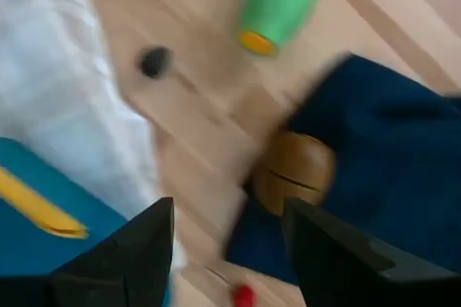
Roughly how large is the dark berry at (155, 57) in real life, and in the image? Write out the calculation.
Actual size ≈ 2.7 cm
Opposite edges: (146, 76), (161, 46)
Size in pixels = sqrt((161 - 146)^2 + (76 - 46)^2) = 34 px
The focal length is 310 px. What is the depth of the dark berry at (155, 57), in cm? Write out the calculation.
Distance from the camera = focal length * actual size / size in pixels = 310 * 2.7 / 34 = 24.6 cm
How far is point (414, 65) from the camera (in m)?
0.261
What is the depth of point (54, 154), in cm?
24.5
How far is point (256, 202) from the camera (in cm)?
26.4
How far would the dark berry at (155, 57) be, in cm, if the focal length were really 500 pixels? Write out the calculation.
Distance from the camera = focal length * actual size / size in pixels = 500 * 2.7 / 34 = 39.7 cm
